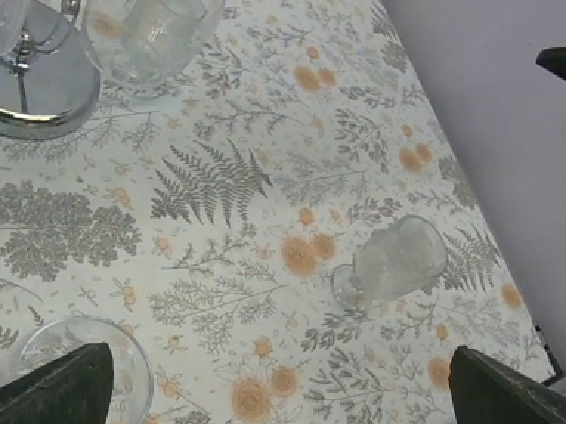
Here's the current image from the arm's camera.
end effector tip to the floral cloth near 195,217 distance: 432 mm
